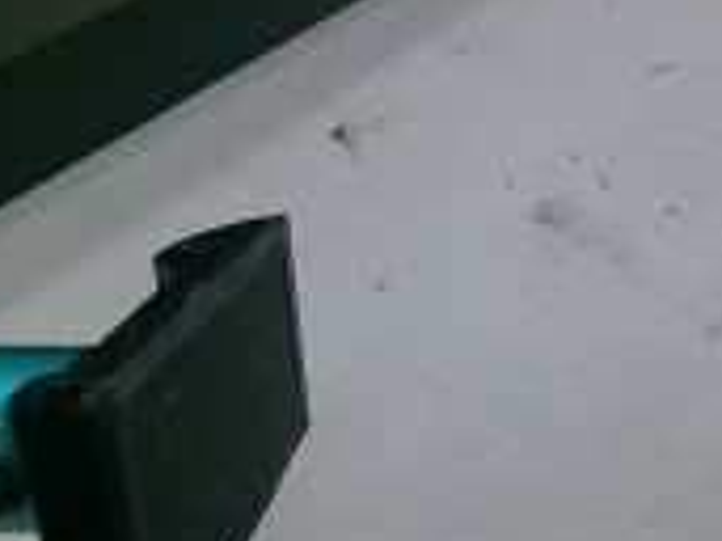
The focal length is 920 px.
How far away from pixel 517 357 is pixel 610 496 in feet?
0.105

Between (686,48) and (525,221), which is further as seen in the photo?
(686,48)

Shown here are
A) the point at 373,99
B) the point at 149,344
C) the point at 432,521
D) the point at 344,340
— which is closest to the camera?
the point at 149,344

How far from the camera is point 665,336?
6.66 inches

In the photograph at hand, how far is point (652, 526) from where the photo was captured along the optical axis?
0.146m

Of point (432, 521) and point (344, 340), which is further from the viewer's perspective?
point (344, 340)

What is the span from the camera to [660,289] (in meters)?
0.177

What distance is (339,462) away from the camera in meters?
0.160

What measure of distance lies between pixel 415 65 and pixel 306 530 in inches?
4.66

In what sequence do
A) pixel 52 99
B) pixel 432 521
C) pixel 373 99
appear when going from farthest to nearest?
pixel 373 99 → pixel 52 99 → pixel 432 521

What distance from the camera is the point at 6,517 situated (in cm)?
8.3

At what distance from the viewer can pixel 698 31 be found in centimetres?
22.9

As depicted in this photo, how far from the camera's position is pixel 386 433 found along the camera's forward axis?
0.532 ft

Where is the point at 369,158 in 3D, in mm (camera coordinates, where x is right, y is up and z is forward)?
(3, 25, 206)

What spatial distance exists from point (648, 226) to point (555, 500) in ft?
0.219

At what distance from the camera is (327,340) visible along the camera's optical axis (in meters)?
0.176

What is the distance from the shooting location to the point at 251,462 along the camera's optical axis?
3.75 inches

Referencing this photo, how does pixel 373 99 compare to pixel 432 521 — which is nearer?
pixel 432 521

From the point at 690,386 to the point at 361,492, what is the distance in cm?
6.2

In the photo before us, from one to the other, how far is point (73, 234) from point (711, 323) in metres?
0.127

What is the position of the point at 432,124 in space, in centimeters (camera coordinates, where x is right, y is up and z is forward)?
(1.7, 3.3, 21.1)

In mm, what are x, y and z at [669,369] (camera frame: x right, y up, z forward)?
(57, -19, 165)
